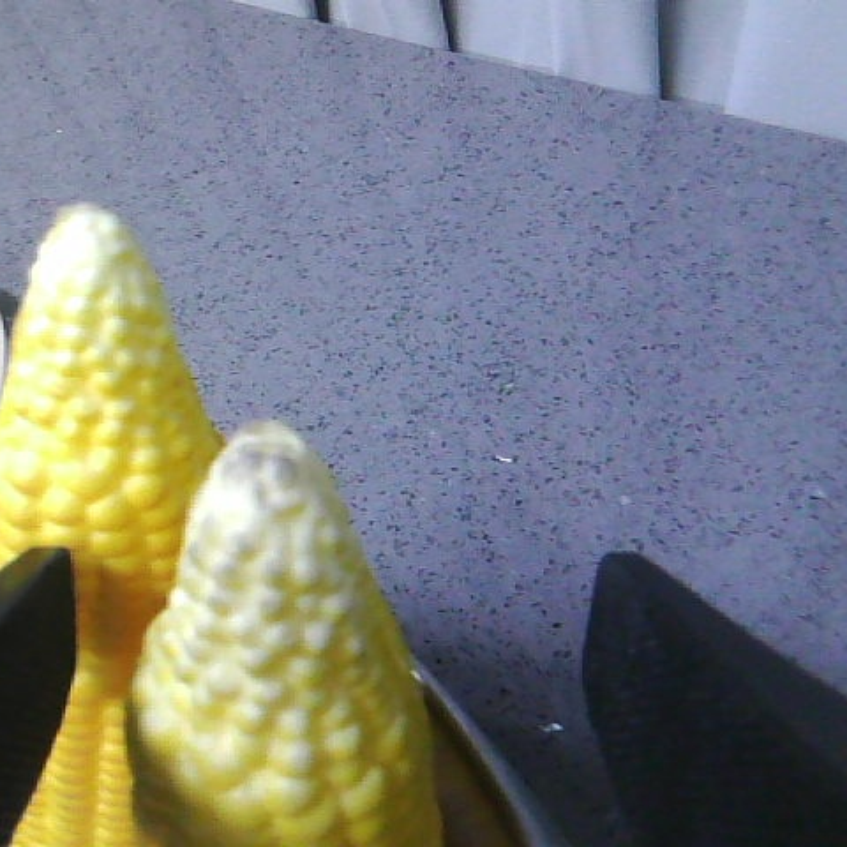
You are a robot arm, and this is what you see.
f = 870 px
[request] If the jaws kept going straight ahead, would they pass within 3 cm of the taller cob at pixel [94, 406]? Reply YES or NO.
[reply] NO
